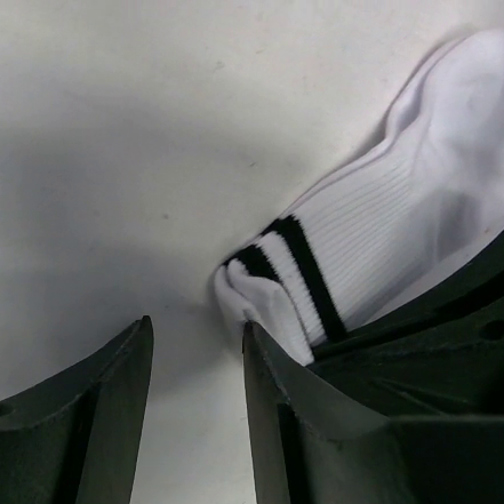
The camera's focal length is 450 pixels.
Input: What's the straight-line gap from fingertip to the white sock, in centimetres?
Output: 16.5 centimeters
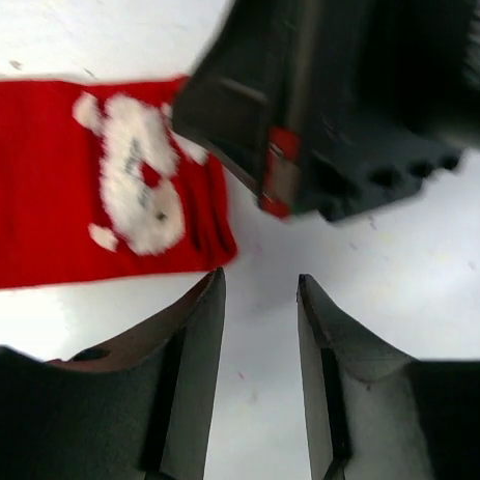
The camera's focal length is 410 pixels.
Input: What's the straight-line gap from fingertip to the red sock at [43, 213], in centimetres?
Output: 9.1 centimeters
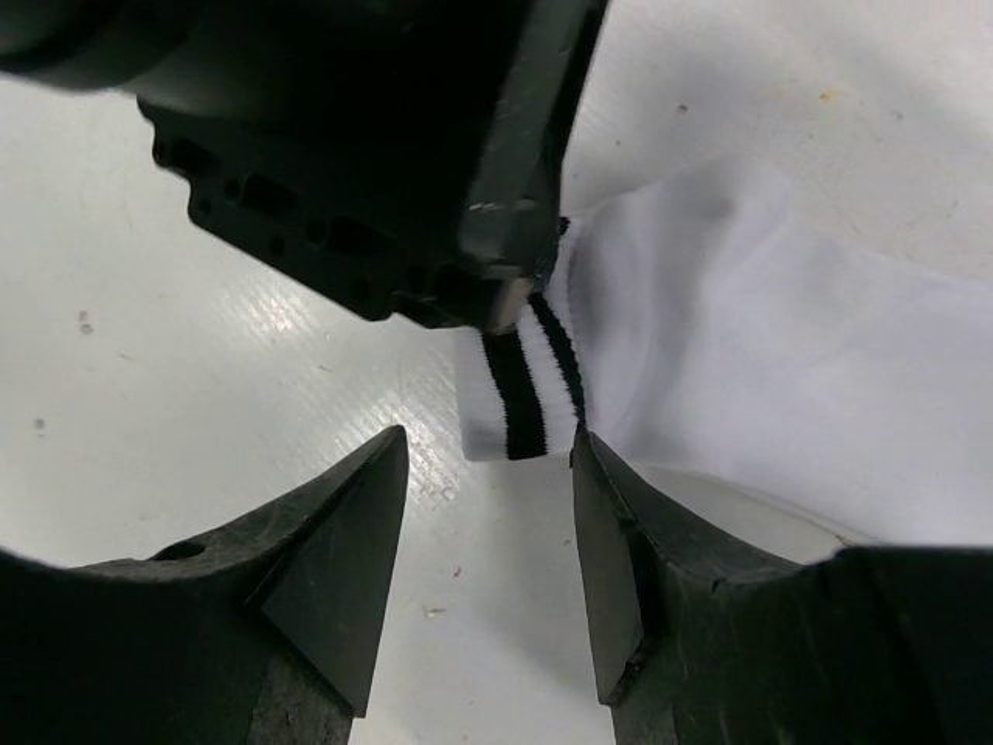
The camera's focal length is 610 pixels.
Input: What's the straight-line gap from fingertip to the white sock, in centimetres?
Output: 9.4 centimeters
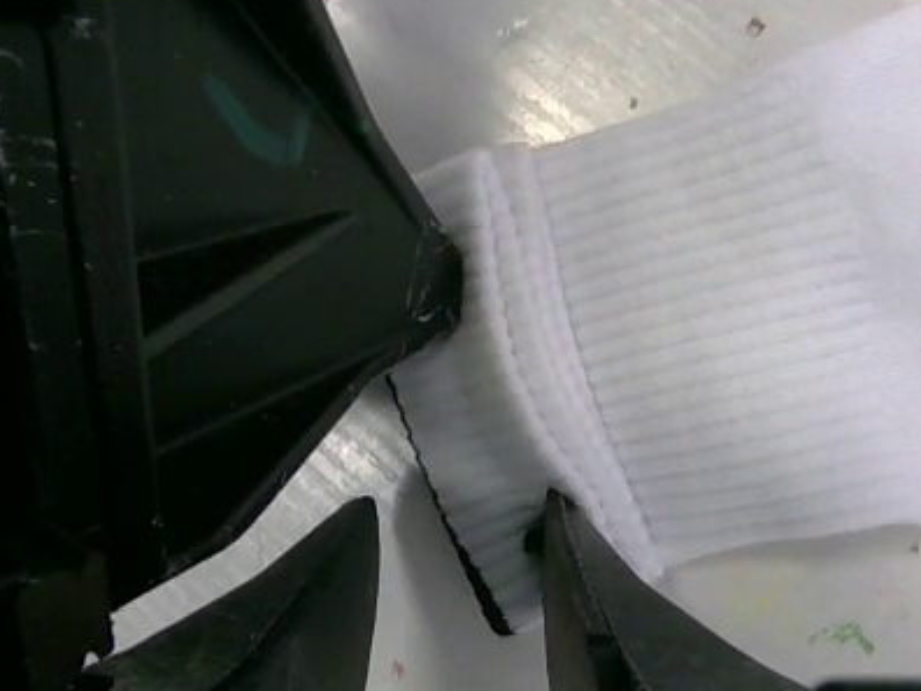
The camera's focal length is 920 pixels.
Input: What's the straight-line gap from fingertip to the white sock, in centimetres?
Output: 8.1 centimeters
